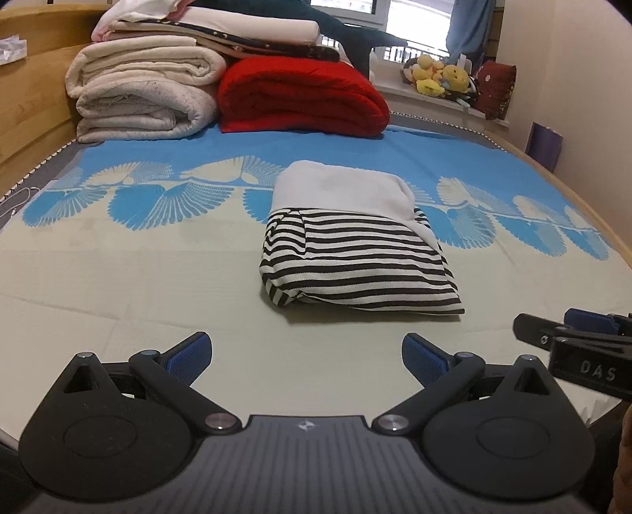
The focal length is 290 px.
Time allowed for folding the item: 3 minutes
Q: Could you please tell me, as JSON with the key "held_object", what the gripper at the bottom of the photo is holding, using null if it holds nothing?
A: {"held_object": null}
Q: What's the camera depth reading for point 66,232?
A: 41.5 centimetres, roughly.
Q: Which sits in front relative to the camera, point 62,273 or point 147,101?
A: Closer: point 62,273
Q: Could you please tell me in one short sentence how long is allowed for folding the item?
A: The time allowed for folding the item is 3 minutes.
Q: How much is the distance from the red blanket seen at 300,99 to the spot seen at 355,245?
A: Approximately 67.8 centimetres.
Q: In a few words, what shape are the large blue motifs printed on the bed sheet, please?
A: Fan or shell shaped
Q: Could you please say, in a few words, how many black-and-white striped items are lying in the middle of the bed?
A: Just one
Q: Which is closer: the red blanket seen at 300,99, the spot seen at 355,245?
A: That's the spot seen at 355,245.
